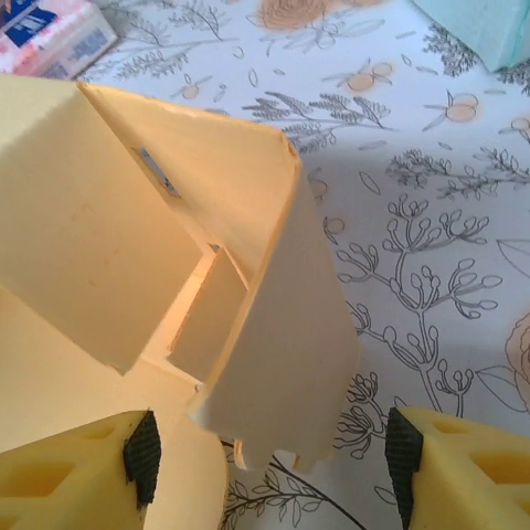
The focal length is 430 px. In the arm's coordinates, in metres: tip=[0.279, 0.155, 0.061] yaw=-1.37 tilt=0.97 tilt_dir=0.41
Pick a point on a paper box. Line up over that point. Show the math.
Paper box: pixel (64, 315)
Going straight down, the gripper lands at: (273, 429)
Error right in the picture: about -0.036 m
Error up in the picture: about 0.021 m
Picture right, in the arm's axes = (cos(yaw), sin(yaw)) = (cos(-1.37), sin(-1.37)) = (0.199, -0.980)
Picture up, in the arm's axes = (-sin(yaw), cos(yaw)) = (0.980, 0.199)
Move = error right * picture right + error up * picture up = -0.036 * (0.199, -0.980) + 0.021 * (0.980, 0.199) = (0.013, 0.039) m
Target = tip + move = (0.279, 0.155) + (0.013, 0.039) = (0.292, 0.194) m
Length of the move = sqrt(0.013^2 + 0.039^2) = 0.041 m
Lined up already (within 0.02 m)? 0.041 >= 0.02, so no
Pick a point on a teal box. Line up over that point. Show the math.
Teal box: pixel (506, 32)
Going straight down, the gripper lands at: (273, 429)
Error right in the picture: about 0.086 m
Error up in the picture: about 0.139 m
Picture right, in the arm's axes = (cos(yaw), sin(yaw)) = (cos(-1.37), sin(-1.37)) = (0.199, -0.980)
Picture up, in the arm's axes = (-sin(yaw), cos(yaw)) = (0.980, 0.199)
Move = error right * picture right + error up * picture up = 0.086 * (0.199, -0.980) + 0.139 * (0.980, 0.199) = (0.153, -0.057) m
Target = tip + move = (0.279, 0.155) + (0.153, -0.057) = (0.432, 0.098) m
Length of the move = sqrt(0.153^2 + (-0.057)^2) = 0.163 m
Lined up already (within 0.02 m)? 0.163 >= 0.02, so no
